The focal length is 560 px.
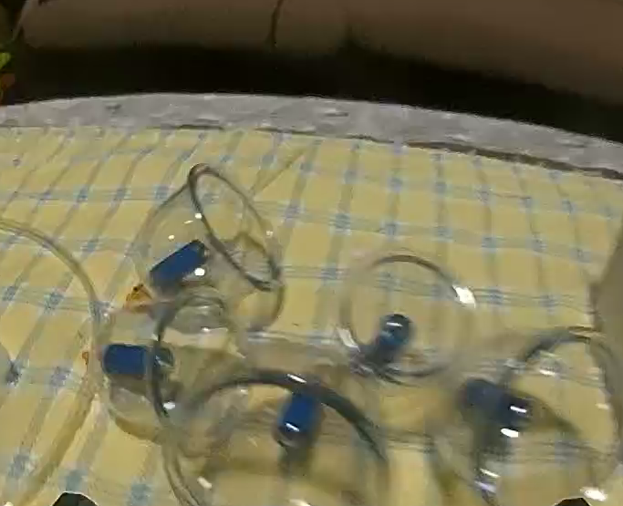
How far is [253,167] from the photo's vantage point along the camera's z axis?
36.8 centimetres

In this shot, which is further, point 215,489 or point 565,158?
point 565,158

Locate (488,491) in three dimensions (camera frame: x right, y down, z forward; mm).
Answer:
(70, 92, 198)

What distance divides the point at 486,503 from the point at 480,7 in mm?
841

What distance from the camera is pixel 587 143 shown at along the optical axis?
0.438m

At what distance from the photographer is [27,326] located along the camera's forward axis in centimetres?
25.9

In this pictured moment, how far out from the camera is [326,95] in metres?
0.908

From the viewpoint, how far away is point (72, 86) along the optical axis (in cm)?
95.3

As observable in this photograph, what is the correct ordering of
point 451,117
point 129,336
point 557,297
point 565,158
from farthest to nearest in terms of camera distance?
point 451,117 → point 565,158 → point 557,297 → point 129,336

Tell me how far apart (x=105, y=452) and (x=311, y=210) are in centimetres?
18.6

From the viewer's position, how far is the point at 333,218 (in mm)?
331

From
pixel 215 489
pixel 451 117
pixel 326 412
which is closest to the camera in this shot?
pixel 215 489

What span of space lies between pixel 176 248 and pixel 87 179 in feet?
0.379

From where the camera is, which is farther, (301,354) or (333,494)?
(301,354)

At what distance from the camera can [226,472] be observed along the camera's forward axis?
203 millimetres

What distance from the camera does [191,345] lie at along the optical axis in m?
0.243

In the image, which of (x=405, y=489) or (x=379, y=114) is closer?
(x=405, y=489)

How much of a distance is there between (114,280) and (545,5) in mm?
891

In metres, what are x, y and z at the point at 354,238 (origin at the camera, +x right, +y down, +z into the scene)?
(0.024, -0.008, 0.317)

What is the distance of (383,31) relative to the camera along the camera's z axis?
84.1 cm

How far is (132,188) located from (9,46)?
0.981m

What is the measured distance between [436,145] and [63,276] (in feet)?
0.904

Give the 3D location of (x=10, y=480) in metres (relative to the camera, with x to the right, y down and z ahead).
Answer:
(-0.125, 0.089, 0.193)
